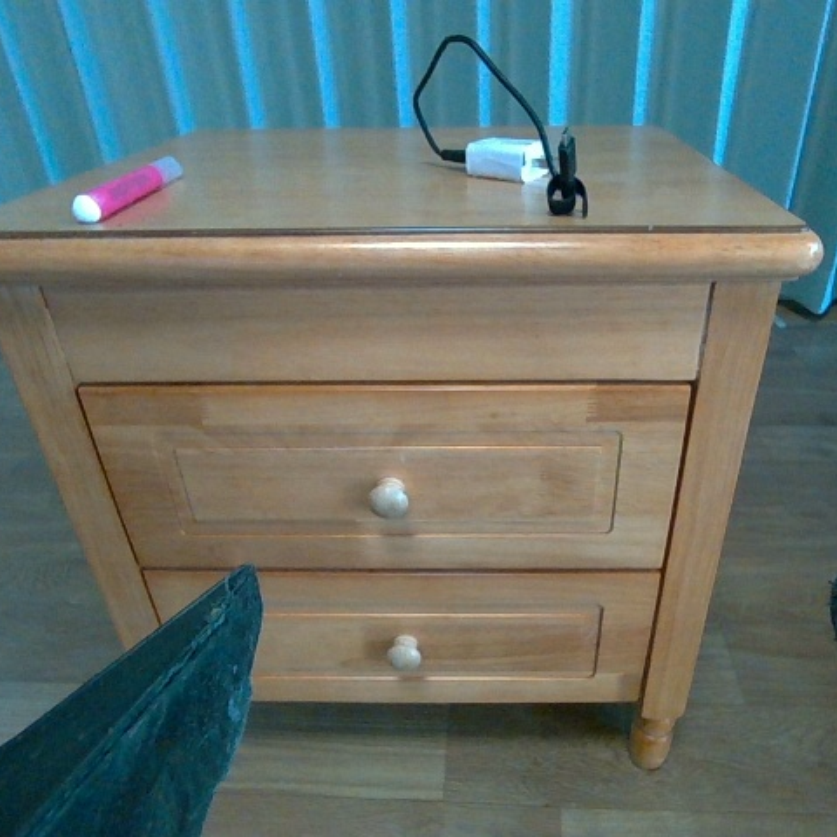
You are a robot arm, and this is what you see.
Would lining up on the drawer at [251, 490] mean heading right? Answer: no
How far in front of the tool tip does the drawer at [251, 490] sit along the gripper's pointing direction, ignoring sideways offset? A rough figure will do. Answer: 30 cm more.
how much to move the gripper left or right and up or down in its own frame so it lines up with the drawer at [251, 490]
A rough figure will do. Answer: You'd move 16 cm to the left and 19 cm down.
